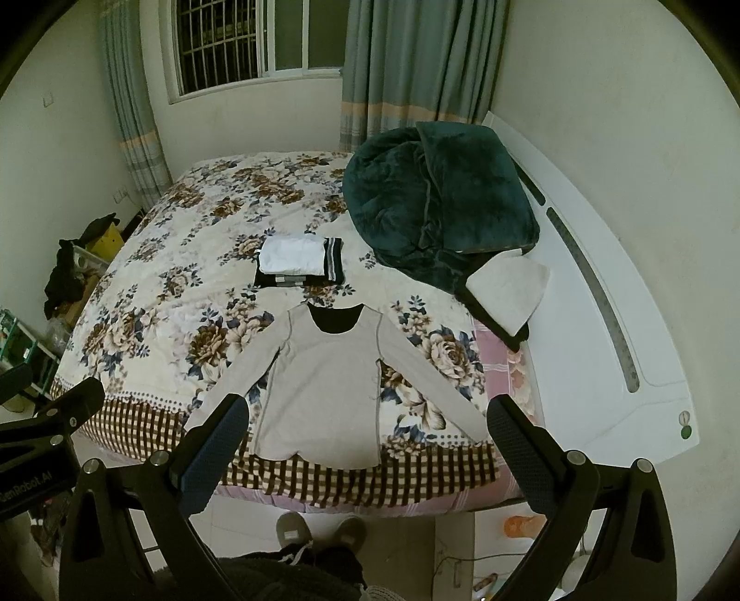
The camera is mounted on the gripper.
Looking at this photo, what's the depth of pixel <218, 383>? Give it in cm. Round it. Say it as you would aloud. Seventy-eight centimetres
How much distance lies between pixel <468, 412> and pixel <175, 150>, point to point? Give it in cm. Round it. Say it as you would aloud. Two hundred seventy centimetres
Find the distance between pixel <175, 150> and the camera. Give it in cm. Round it. Say it as you would aloud. One hundred sixty-nine centimetres
